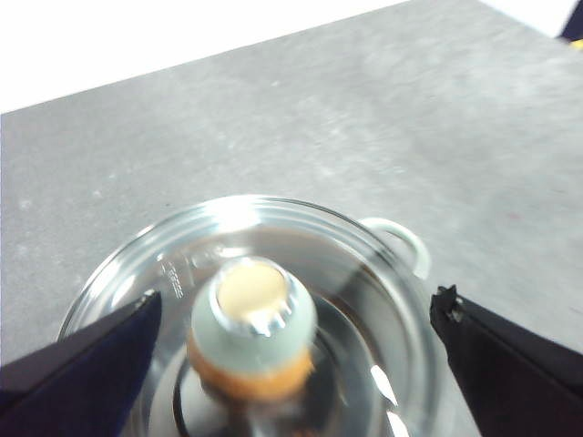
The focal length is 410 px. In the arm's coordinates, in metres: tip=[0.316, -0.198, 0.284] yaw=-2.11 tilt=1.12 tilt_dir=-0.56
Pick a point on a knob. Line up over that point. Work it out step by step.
Knob: pixel (252, 309)
Spot straight below the gripper: below the image
Offset right in the image ≈ -0.021 m
Offset up in the image ≈ 0.041 m
Image right, in the arm's axes = (cos(yaw), sin(yaw)) = (cos(-2.11), sin(-2.11)) = (-0.513, -0.858)
Image up, in the arm's axes = (-sin(yaw), cos(yaw)) = (0.858, -0.513)
Move = offset right × image right + offset up × image up = -0.021 × (-0.513, -0.858) + 0.041 × (0.858, -0.513) = (0.046, -0.003) m
Target = tip + move = (0.316, -0.198) + (0.046, -0.003) = (0.362, -0.201) m
Length of the move = √(0.046² + (-0.003)²) = 0.046 m
Lined up before the move (within 0.02 m)? 0.046 ≥ 0.02, so no
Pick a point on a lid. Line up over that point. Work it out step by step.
Lid: pixel (364, 300)
Spot straight below the gripper: below the image
Offset right in the image ≈ 0.059 m
Offset up in the image ≈ 0.108 m
Image right, in the arm's axes = (cos(yaw), sin(yaw)) = (cos(-2.11), sin(-2.11)) = (-0.513, -0.858)
Image up, in the arm's axes = (-sin(yaw), cos(yaw)) = (0.858, -0.513)
Move = offset right × image right + offset up × image up = 0.059 × (-0.513, -0.858) + 0.108 × (0.858, -0.513) = (0.062, -0.106) m
Target = tip + move = (0.316, -0.198) + (0.062, -0.106) = (0.378, -0.304) m
Length of the move = √(0.062² + (-0.106)²) = 0.123 m
Lined up before the move (within 0.02 m)? 0.123 ≥ 0.02, so no
